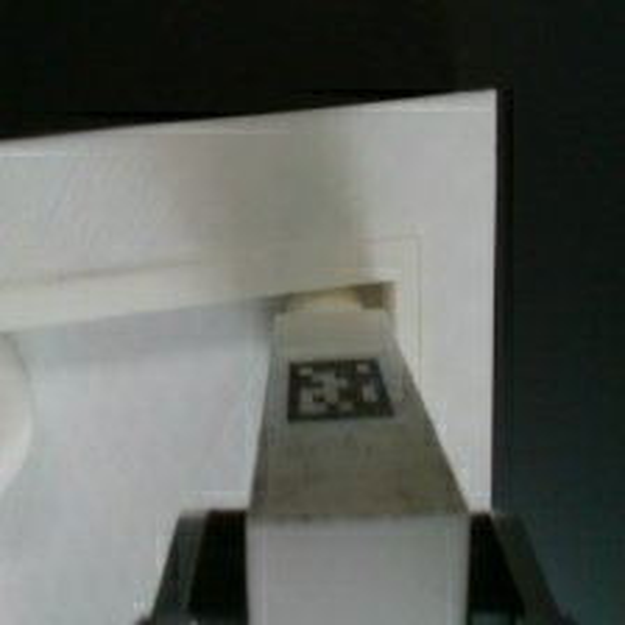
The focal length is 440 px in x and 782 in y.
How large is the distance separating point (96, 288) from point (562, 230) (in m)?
0.144

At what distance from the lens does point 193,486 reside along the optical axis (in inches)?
6.01

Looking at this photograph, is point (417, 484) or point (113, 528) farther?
point (113, 528)

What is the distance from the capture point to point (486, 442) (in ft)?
0.418

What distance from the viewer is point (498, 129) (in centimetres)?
14.3

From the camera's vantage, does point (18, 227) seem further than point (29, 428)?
No

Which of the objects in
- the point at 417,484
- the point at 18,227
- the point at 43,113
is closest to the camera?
the point at 417,484

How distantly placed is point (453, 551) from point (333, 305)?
6.9 centimetres

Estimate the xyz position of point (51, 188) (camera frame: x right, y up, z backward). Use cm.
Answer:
(-6.8, 1.7, -11.3)

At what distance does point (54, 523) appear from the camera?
15.3 centimetres

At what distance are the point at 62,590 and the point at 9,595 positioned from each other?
2.0cm

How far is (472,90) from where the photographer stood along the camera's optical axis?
0.141 m

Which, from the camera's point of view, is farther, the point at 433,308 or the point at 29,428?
the point at 29,428

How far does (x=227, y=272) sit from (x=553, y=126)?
108mm

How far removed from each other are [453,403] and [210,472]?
0.269 ft

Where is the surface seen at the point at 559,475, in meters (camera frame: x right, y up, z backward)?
(0.088, -0.034, -0.161)

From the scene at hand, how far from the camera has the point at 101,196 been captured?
113mm

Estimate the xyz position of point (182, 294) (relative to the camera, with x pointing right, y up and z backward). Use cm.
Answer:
(-3.6, 0.2, -11.8)

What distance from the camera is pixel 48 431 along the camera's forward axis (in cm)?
14.8

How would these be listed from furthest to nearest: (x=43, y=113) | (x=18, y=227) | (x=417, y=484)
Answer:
(x=43, y=113), (x=18, y=227), (x=417, y=484)

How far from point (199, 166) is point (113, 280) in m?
0.029

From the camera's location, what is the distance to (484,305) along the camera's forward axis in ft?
0.400

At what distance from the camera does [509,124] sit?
14.3 cm
